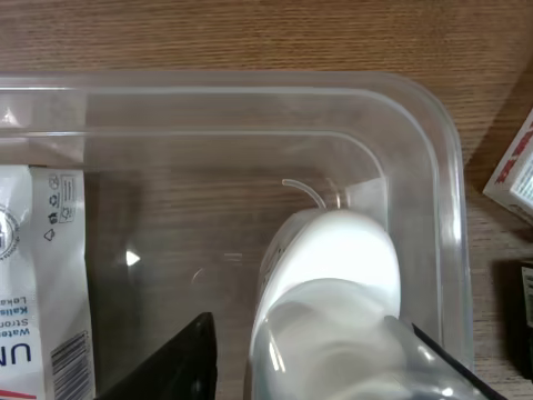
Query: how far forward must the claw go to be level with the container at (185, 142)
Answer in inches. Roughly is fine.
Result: 4 inches ahead.
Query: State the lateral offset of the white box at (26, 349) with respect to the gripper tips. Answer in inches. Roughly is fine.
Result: From here, 4 inches left.
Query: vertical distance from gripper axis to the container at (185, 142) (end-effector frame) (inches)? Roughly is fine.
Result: Around 1 inch up, I think.
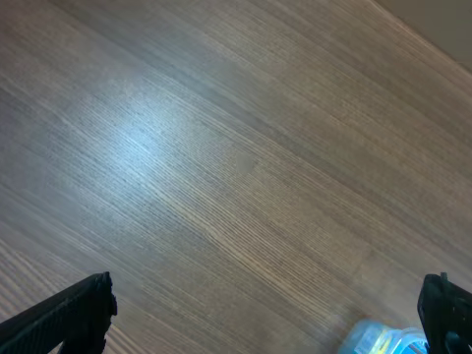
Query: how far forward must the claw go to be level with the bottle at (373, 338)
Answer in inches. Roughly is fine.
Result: 6 inches ahead.
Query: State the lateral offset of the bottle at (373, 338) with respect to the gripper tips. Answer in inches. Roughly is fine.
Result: From here, 5 inches right.
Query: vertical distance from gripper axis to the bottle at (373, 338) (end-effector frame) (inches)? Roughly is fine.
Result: Around 9 inches down, I think.
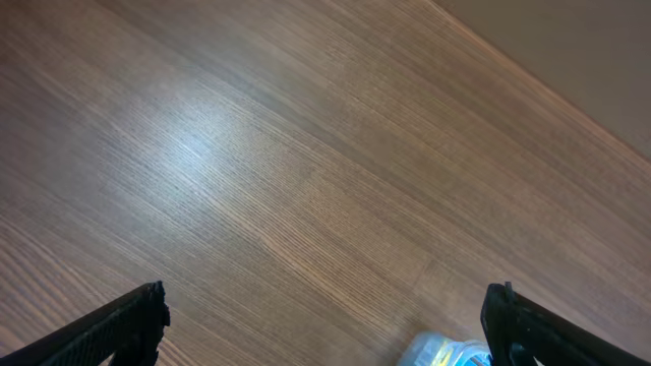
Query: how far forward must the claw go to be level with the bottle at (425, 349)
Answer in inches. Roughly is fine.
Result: 6 inches ahead.
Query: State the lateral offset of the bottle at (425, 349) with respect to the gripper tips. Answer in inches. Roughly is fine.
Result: From here, 4 inches right.
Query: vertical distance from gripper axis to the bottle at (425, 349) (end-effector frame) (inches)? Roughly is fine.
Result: Around 9 inches down, I think.
